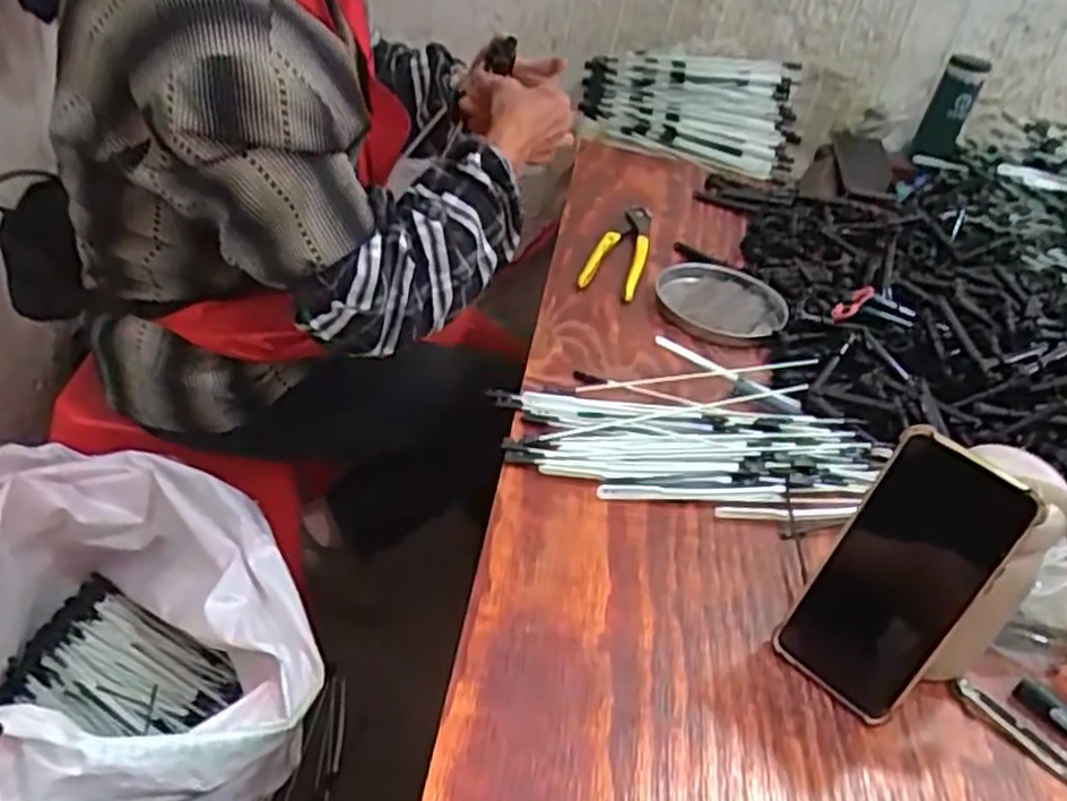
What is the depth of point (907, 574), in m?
0.463
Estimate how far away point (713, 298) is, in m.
0.844
